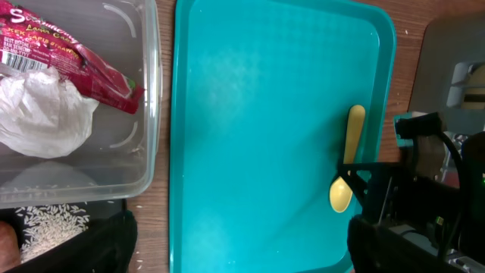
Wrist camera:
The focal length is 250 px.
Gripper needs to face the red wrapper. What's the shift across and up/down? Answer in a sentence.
To center the red wrapper on the tool axis, the gripper moves 187mm left and 48mm up.
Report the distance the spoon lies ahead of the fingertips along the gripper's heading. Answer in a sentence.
In the pointing direction, the distance still to close between the jaws and the spoon is 228mm.
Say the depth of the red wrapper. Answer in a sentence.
From the lens, the red wrapper is about 224mm away.
